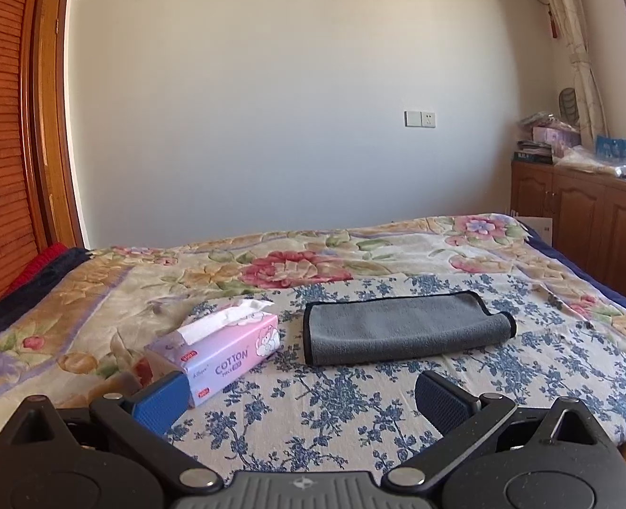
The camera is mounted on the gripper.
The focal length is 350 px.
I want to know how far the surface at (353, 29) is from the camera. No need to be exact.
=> roughly 1.50 meters
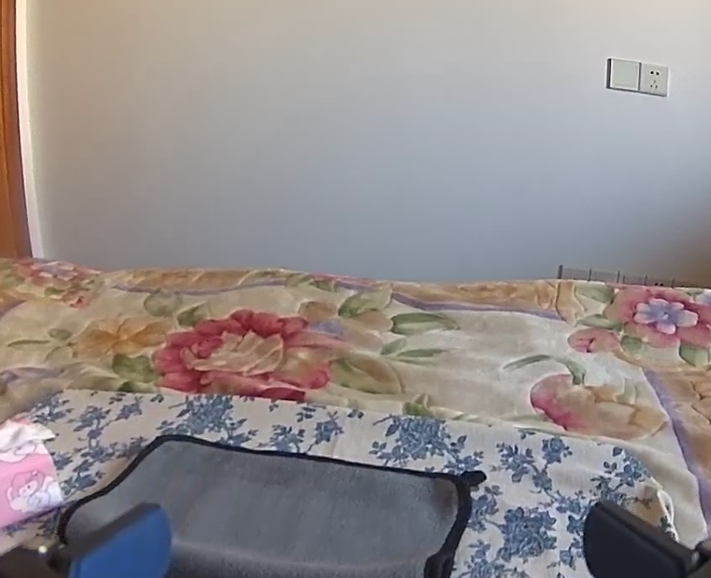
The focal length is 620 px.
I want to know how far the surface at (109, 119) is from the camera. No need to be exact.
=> roughly 1.79 meters
